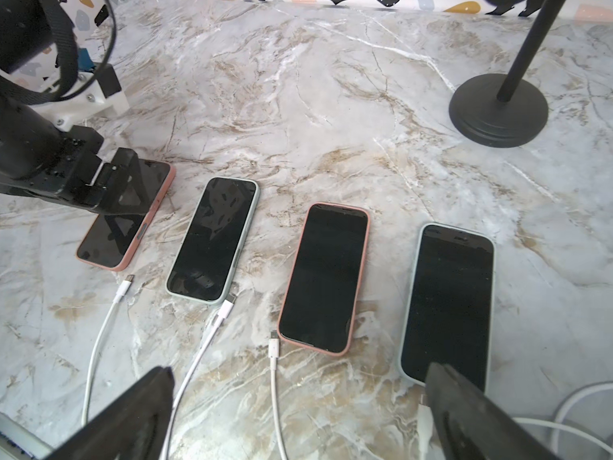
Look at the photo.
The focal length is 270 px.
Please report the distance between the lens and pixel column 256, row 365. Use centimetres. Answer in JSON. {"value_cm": 26.7}
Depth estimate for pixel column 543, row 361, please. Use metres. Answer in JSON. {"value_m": 0.243}
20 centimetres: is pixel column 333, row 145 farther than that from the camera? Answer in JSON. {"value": true}
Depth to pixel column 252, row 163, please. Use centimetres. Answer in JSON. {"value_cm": 37.3}
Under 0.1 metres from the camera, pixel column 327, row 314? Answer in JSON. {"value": false}
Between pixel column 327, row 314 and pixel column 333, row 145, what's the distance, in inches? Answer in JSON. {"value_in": 8.4}
